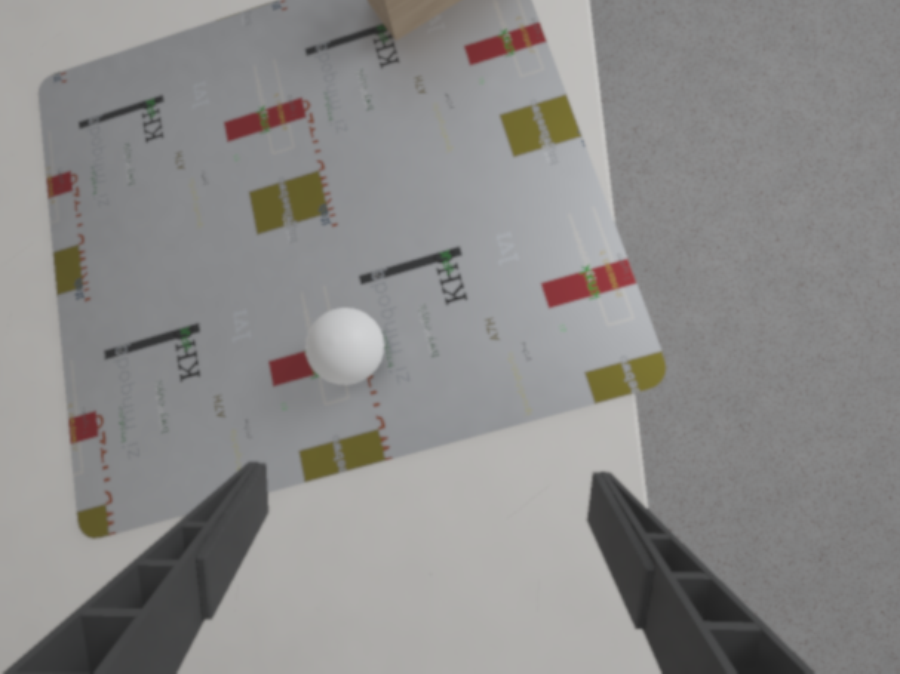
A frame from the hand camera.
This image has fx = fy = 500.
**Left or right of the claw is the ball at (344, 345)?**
left

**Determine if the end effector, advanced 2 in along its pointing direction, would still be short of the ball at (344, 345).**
yes

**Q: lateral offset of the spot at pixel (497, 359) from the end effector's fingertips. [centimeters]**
right 3.7 cm

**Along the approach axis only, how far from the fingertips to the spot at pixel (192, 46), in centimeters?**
26.4 cm

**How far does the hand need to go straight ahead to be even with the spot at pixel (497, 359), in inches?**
5.6 in

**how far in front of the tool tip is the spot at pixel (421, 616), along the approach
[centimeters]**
8.7 cm

